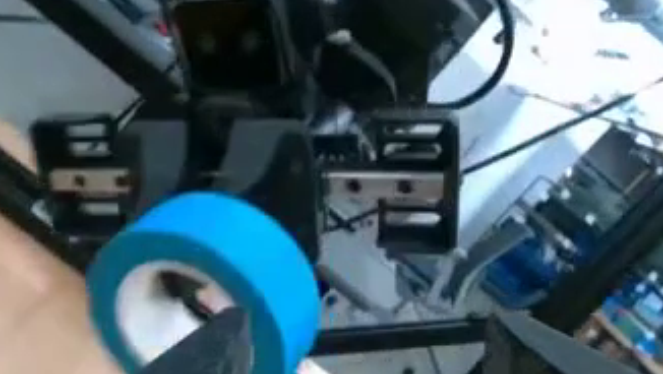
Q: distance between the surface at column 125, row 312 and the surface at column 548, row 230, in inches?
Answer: About 157.0 in.
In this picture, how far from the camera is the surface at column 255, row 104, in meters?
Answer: About 0.281 m.
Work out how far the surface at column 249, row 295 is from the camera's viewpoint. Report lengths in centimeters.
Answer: About 16.5 cm.
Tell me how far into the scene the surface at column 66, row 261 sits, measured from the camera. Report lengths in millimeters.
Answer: About 589 mm.
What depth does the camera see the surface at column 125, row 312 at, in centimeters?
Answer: About 18.8 cm.
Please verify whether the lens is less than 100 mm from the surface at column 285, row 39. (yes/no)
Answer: No.
